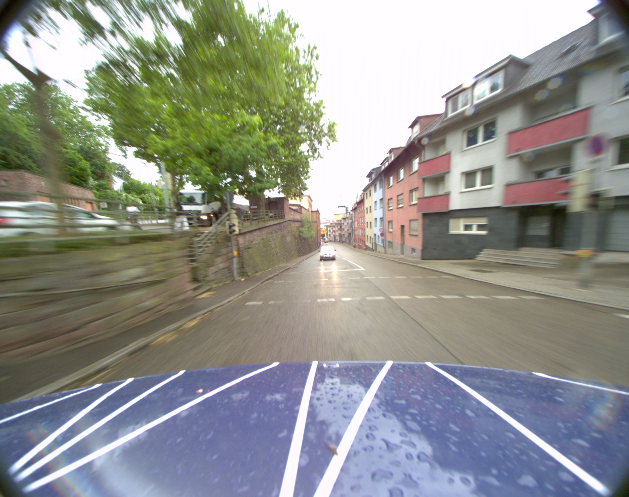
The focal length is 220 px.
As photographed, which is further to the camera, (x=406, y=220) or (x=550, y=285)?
(x=406, y=220)

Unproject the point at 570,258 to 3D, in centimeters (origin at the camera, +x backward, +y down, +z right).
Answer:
(-985, 33, 1134)

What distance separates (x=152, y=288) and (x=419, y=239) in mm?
19009

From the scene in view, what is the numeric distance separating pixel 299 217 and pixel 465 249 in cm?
2870

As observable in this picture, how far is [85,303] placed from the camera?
3.64 meters

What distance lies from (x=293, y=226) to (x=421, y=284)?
72.1ft

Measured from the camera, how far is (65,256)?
12.0 feet

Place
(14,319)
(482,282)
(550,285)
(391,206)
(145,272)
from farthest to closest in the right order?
(391,206), (482,282), (550,285), (145,272), (14,319)

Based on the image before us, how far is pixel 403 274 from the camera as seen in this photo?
11351mm

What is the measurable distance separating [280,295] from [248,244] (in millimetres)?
5743

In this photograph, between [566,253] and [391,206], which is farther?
[391,206]

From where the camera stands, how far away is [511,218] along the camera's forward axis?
1239cm

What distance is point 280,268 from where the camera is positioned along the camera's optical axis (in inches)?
670

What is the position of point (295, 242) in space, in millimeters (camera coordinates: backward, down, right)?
(-29116, -1106, -2662)

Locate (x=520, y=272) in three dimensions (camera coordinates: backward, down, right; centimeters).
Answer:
(-1007, 97, 935)

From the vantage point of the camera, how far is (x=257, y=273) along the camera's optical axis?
12881 mm

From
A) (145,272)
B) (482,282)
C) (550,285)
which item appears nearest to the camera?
(145,272)

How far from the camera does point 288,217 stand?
91.4ft

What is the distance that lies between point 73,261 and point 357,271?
37.5 feet

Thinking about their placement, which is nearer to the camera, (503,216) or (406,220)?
(503,216)

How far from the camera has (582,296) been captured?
6.08 metres

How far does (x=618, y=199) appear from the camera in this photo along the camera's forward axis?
358 inches

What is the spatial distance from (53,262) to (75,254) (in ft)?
1.02
